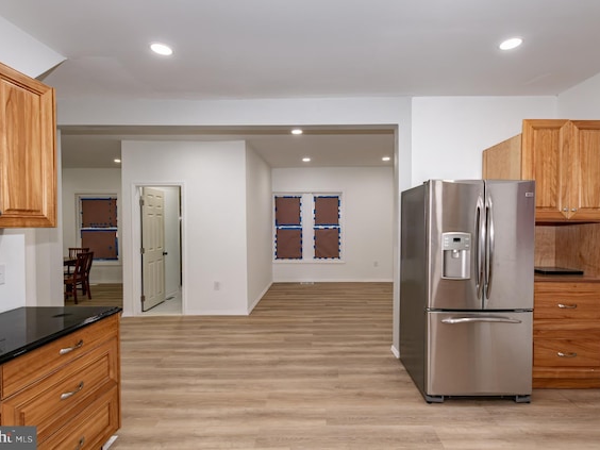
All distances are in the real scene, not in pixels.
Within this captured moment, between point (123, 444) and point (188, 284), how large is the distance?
3065 millimetres

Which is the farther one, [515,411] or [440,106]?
[440,106]

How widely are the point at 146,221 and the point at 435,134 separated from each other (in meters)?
4.24

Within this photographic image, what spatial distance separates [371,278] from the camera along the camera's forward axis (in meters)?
7.61

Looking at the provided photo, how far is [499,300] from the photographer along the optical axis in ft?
8.36

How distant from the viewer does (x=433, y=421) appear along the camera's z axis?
7.86ft

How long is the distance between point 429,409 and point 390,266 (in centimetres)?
518

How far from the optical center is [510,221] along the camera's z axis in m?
2.53

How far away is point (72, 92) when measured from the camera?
10.8 ft

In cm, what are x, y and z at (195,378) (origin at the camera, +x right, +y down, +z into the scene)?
(-94, 138, 310)

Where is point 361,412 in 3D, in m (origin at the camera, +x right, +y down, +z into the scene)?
(0.45, 1.38, 2.52)

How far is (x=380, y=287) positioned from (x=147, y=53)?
5.85 meters

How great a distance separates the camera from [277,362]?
3411 millimetres

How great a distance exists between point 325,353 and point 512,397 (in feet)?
5.55

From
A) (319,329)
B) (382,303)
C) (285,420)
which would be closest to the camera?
(285,420)

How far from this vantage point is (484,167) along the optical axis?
3356 mm

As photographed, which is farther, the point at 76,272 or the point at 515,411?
the point at 76,272

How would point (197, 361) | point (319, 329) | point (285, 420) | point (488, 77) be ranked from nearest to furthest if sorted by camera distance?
point (285, 420), point (488, 77), point (197, 361), point (319, 329)

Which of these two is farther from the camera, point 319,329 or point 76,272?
point 76,272

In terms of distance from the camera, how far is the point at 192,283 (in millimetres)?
5158

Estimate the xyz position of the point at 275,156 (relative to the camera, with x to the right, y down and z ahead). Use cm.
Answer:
(-46, -126, 635)

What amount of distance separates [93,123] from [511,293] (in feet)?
13.5

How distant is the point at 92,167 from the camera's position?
7334 millimetres
